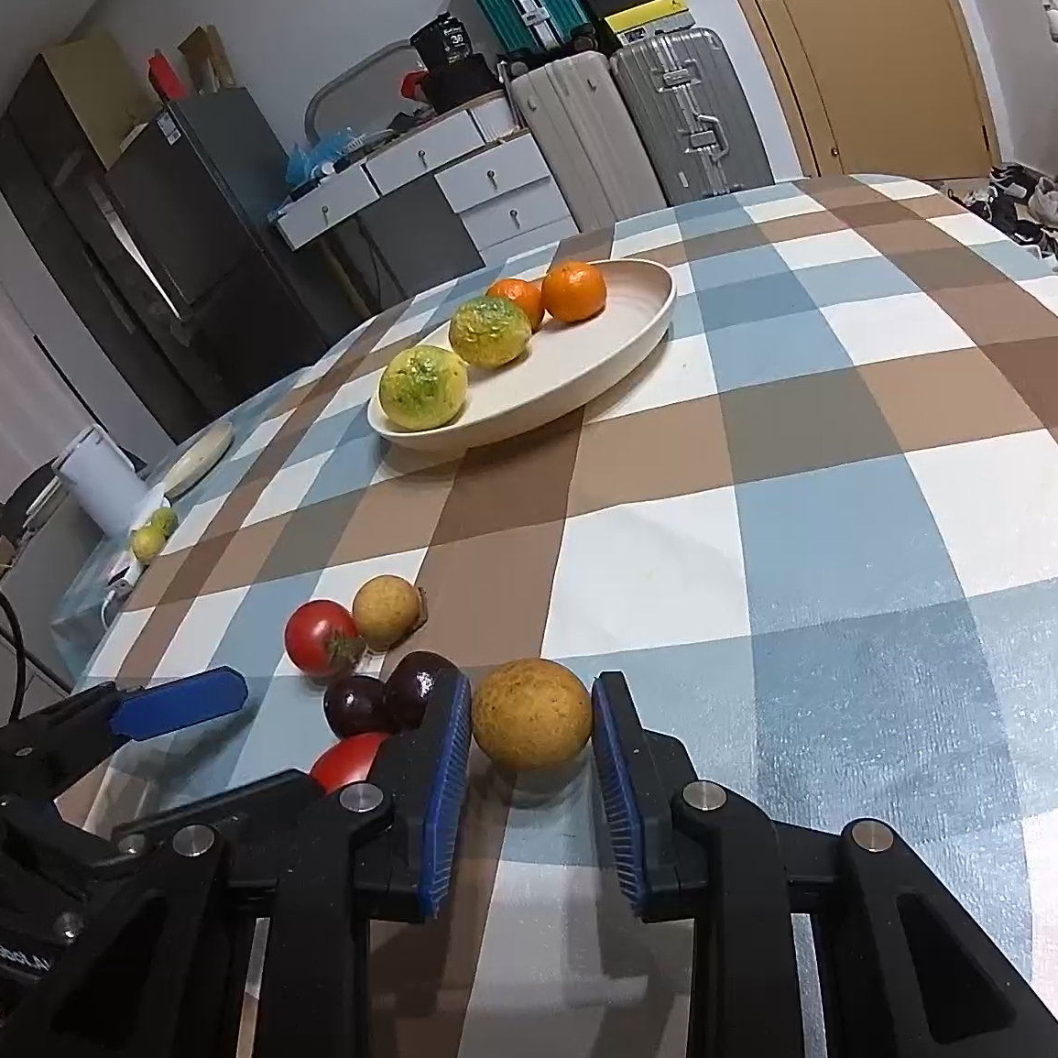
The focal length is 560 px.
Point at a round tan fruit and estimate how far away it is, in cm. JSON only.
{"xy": [529, 707], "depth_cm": 12.0}
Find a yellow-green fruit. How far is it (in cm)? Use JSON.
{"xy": [422, 385], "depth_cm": 29.1}
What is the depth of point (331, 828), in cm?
7.1
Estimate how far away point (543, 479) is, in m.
0.25
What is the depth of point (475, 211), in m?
1.60
